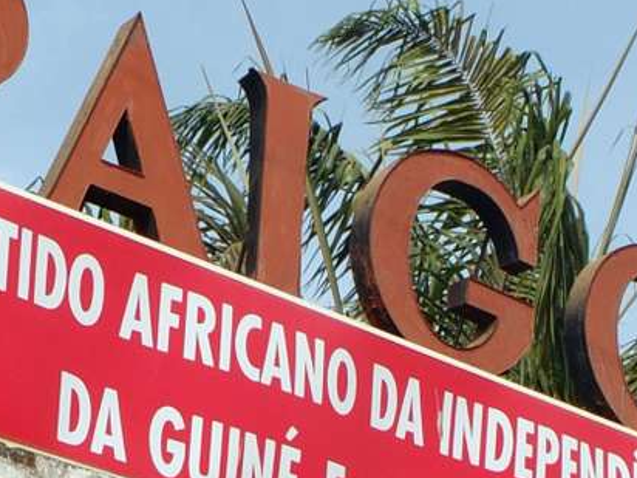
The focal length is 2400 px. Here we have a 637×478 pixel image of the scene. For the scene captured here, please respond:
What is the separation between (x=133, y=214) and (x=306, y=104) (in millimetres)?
1223

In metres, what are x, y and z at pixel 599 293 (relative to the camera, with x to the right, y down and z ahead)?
(1.27, 0.25, 10.91)

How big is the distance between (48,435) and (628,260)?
157 inches

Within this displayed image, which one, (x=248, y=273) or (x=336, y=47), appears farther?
(x=336, y=47)

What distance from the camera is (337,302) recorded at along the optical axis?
19241 millimetres

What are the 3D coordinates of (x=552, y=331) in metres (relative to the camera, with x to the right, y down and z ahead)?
(1.69, 0.67, 17.45)

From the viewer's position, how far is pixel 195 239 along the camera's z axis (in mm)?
9219

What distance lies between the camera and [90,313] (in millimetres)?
8206

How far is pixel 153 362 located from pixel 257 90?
194 centimetres

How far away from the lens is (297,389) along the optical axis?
8764 millimetres

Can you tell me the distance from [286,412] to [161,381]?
0.57m

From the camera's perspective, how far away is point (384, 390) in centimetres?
909

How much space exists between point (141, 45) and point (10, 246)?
1844mm

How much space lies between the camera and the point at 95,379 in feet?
26.6

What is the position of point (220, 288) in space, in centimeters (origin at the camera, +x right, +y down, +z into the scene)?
(-36, 18, 870)

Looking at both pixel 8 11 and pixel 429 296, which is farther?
pixel 429 296

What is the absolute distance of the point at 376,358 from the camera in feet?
29.9

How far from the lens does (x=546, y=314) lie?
17.4 m

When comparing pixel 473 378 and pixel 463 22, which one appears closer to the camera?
pixel 473 378

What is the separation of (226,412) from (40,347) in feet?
2.71

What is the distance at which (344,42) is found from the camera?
20.8 meters
